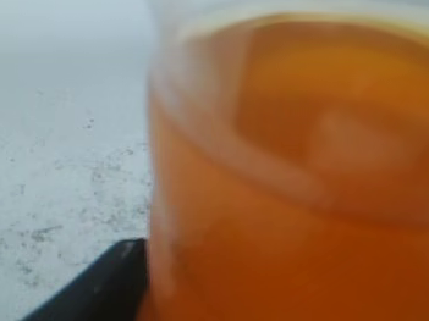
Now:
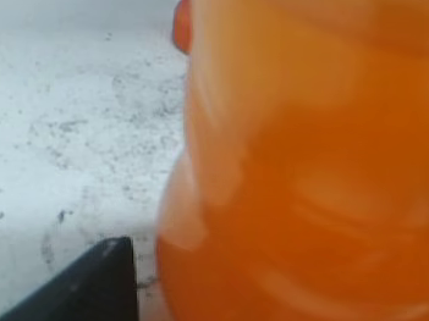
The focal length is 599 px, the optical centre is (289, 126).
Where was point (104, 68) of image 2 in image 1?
[83, 161]
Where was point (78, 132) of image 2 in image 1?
[51, 241]
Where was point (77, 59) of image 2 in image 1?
[55, 152]
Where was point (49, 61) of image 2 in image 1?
[25, 157]
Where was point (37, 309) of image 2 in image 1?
on the gripper
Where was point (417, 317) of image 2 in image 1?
out of view
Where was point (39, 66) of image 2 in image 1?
[15, 163]
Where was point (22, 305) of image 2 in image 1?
on the gripper
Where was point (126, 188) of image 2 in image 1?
hidden
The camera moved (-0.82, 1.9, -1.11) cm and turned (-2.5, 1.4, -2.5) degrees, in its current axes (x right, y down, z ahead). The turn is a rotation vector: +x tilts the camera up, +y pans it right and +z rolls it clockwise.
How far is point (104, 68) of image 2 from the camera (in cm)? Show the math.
In image 1: (83, 161)
Lens distortion: small
With the camera's turn undone = (83, 161) rotated by (2.5, -1.4, 2.5) degrees = (66, 126)
Parallax in y = 126 - 68 = 58 px
Pixels from centre = 126 - 126 = 0 px
Depth = (focal length · move down - pixels from centre · move ahead) / parallax = (599 · 1.9 - 0 · (-1.11)) / 58 = (1138.1 - 0) / 58 = 1138.1 / 58 = 19.6 cm
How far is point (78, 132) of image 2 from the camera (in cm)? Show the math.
In image 1: (51, 241)
Lens distortion: small
With the camera's turn undone = (51, 241) rotated by (2.5, -1.4, 2.5) degrees = (31, 204)
Parallax in y = 204 - 132 = 72 px
Pixels from centre = 204 - 126 = 78 px
Depth = (focal length · move down - pixels from centre · move ahead) / parallax = (599 · 1.9 - 78 · (-1.11)) / 72 = (1138.1 - (-86.58)) / 72 = 1224.68 / 72 = 17.0 cm
